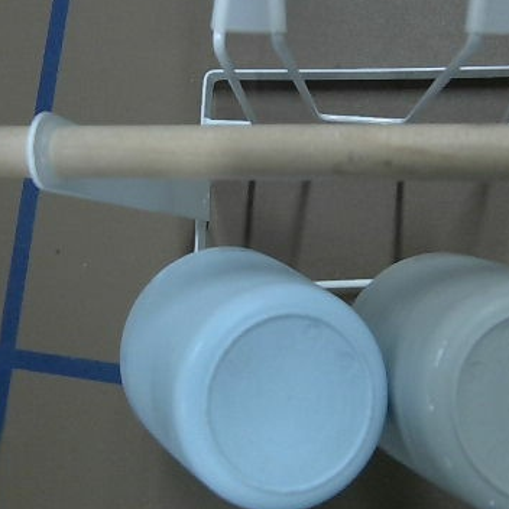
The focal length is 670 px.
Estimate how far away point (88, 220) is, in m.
0.35
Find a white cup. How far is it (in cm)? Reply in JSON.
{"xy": [253, 373], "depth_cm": 16.5}
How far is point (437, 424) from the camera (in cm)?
15.4
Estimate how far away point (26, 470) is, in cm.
33.6
